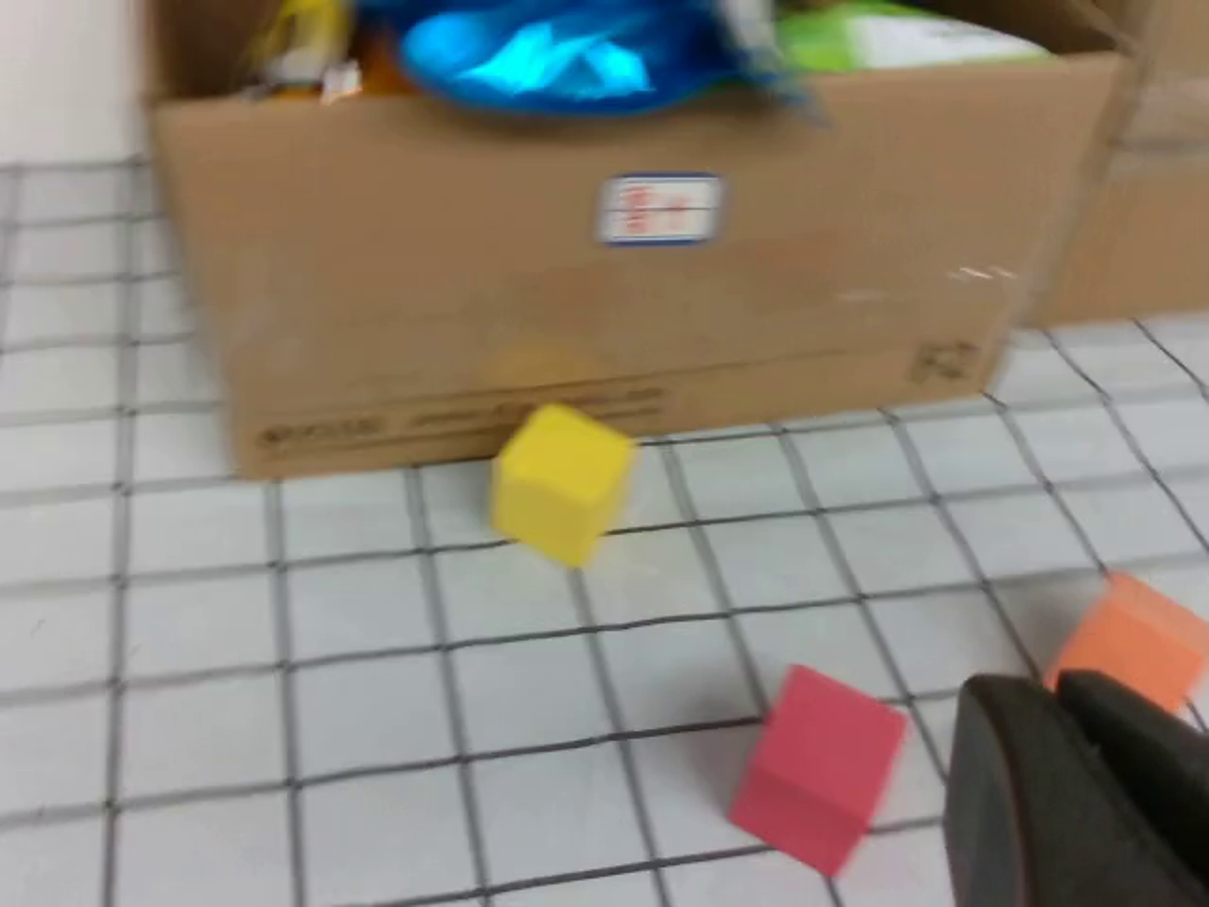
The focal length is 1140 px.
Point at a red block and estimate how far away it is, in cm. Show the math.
Pixel: (824, 754)
Opposite edges: (784, 850), (853, 690)
Size in the image = sqrt((853 - 784)^2 + (850 - 690)^2) = 174 px
Actual size ≈ 5.0 cm
Depth = focal length * actual size / size in the image = 1140 * 5.0 / 174 = 32.8 cm
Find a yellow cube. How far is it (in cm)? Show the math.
Pixel: (560, 471)
Opposite edges: (528, 543), (590, 419)
Size in the image = sqrt((590 - 528)^2 + (543 - 419)^2) = 139 px
Actual size ≈ 4.8 cm
Depth = focal length * actual size / size in the image = 1140 * 4.8 / 139 = 39.4 cm
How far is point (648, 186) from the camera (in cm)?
34.4
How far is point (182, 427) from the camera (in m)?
0.425
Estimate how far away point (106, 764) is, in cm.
33.0
